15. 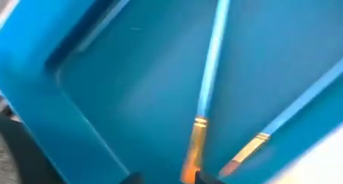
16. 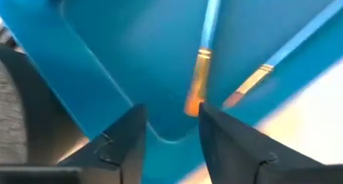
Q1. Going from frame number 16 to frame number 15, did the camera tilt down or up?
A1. up

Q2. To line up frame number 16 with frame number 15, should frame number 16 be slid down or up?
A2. down

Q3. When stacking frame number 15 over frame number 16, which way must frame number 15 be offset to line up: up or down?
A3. up

